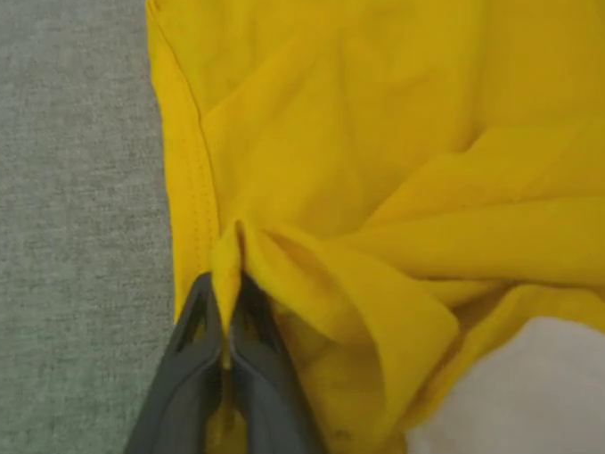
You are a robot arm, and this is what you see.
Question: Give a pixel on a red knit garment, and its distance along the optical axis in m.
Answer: red knit garment not visible

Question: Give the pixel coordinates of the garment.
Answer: (475, 89)

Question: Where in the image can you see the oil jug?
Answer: not in frame

